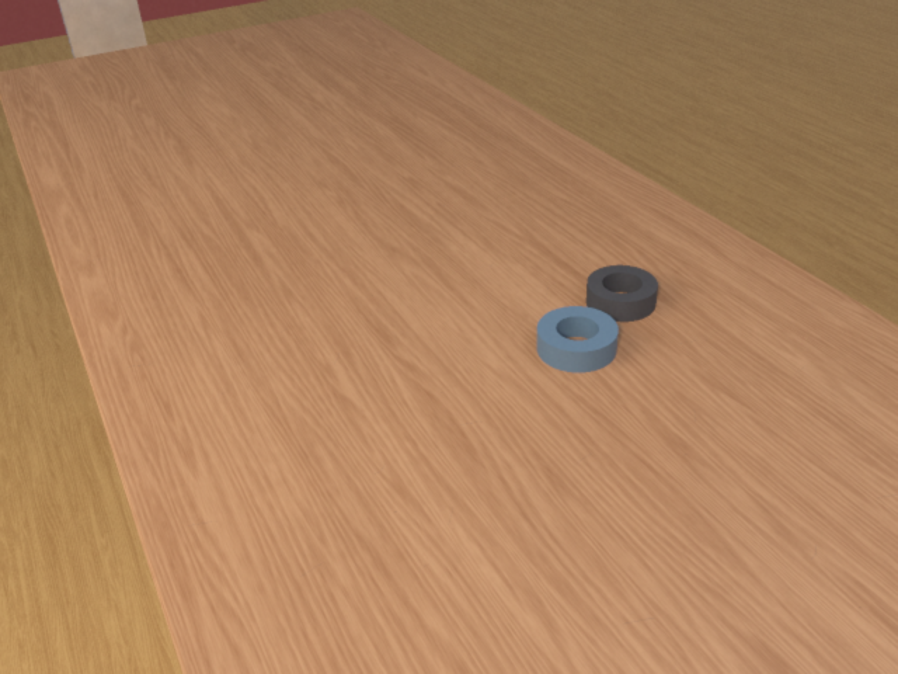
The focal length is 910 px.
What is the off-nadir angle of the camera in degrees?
55
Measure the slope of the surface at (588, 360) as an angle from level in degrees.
90
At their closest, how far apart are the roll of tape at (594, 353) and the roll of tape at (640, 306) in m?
0.017
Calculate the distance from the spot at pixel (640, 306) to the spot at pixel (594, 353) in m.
0.079
